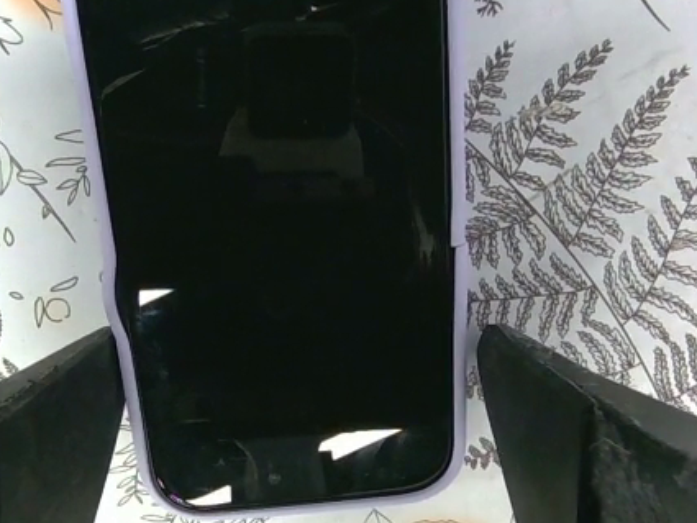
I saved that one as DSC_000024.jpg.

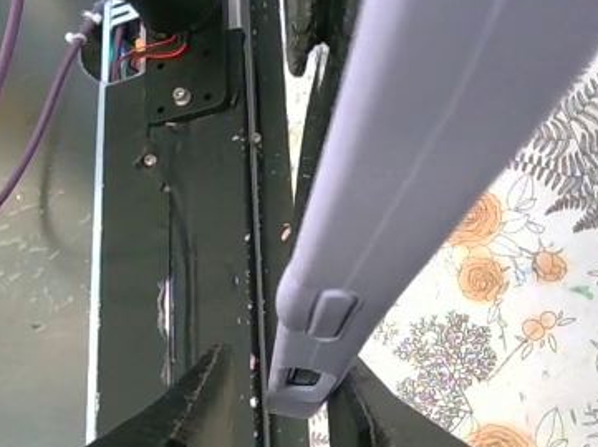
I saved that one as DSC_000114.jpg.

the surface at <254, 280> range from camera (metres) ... 0.443
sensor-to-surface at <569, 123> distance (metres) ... 0.409
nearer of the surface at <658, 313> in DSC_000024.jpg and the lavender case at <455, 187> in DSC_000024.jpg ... lavender case at <455, 187> in DSC_000024.jpg
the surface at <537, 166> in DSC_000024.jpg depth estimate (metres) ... 0.145
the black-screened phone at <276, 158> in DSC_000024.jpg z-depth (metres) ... 0.128
